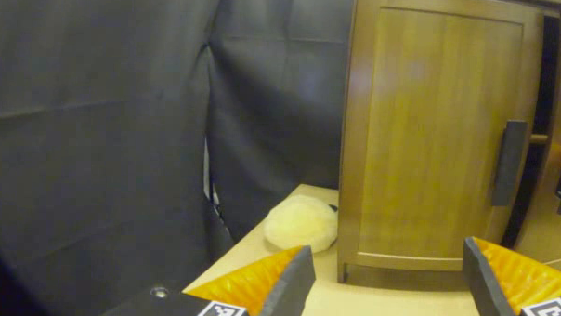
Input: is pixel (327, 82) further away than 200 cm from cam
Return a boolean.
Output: false
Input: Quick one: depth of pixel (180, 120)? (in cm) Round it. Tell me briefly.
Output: Pixel (180, 120) has a depth from the camera of 112 cm.
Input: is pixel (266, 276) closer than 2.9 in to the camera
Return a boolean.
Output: false
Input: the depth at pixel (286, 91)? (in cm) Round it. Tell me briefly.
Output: Pixel (286, 91) lies at roughly 125 cm from the camera.
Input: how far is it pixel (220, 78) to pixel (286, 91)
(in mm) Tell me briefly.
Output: The vector from pixel (220, 78) to pixel (286, 91) has a length of 321 mm.
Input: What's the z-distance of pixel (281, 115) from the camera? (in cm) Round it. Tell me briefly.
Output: Pixel (281, 115) sits 129 cm from the camera.
